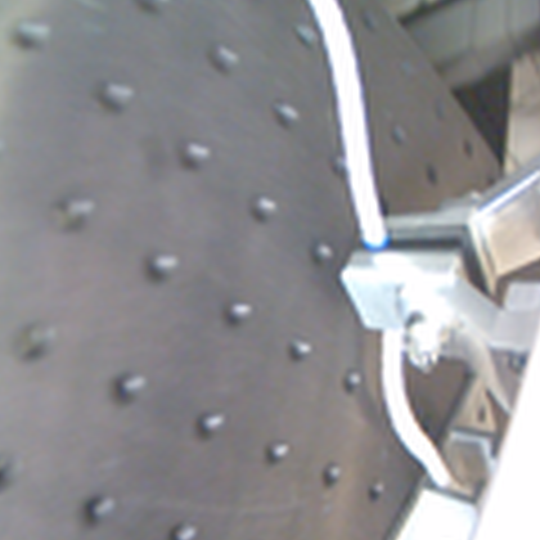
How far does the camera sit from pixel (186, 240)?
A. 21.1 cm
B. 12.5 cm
B.
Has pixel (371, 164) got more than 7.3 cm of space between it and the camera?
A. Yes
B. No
A.
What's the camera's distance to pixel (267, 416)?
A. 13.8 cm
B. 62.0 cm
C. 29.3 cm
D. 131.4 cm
A.
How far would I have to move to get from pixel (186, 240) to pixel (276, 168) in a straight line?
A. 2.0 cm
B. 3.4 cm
B.
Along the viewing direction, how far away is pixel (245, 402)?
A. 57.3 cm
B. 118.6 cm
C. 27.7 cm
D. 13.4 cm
D.
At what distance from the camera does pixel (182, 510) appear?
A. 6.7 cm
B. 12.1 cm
B.
